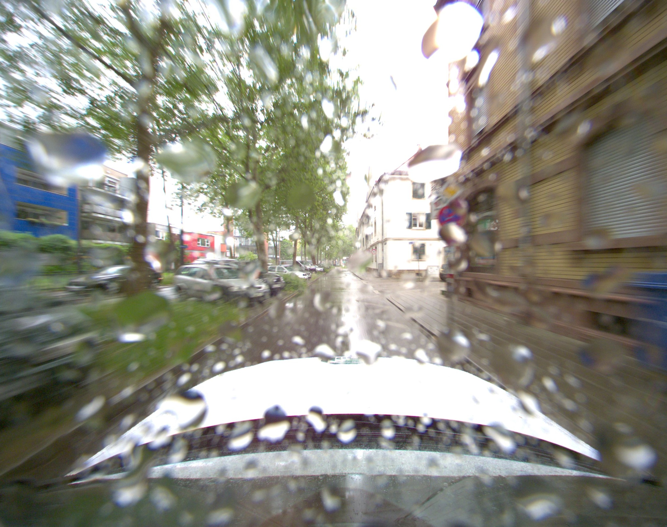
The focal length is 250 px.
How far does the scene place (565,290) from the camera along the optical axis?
15.6 ft

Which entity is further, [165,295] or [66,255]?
[66,255]

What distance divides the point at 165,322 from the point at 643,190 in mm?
8505

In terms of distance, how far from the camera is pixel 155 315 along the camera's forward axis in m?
5.79

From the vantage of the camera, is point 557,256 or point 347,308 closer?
point 557,256

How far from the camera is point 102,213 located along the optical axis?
89.5 feet

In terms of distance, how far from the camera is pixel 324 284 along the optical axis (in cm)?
1806

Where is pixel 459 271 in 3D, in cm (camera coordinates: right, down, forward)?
(434, 32, 895)

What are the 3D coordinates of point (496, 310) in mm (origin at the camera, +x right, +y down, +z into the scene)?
(4296, 1296, 6779)

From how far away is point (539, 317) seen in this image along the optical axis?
542 cm

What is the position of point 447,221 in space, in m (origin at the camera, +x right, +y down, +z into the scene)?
(2.50, -0.92, 5.71)

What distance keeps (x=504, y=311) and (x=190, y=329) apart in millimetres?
7363

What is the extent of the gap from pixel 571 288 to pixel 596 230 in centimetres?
111

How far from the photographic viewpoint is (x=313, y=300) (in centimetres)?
1032

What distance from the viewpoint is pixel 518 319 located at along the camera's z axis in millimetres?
5883

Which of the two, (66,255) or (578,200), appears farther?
(66,255)

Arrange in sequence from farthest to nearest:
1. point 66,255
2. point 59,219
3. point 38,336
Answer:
1. point 59,219
2. point 66,255
3. point 38,336

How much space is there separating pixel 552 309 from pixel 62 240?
30.7m

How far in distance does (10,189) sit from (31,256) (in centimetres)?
623

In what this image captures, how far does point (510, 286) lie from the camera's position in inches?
243

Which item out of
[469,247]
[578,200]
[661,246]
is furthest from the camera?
[469,247]

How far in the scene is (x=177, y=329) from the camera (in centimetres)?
446

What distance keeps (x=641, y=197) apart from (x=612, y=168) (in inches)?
28.7
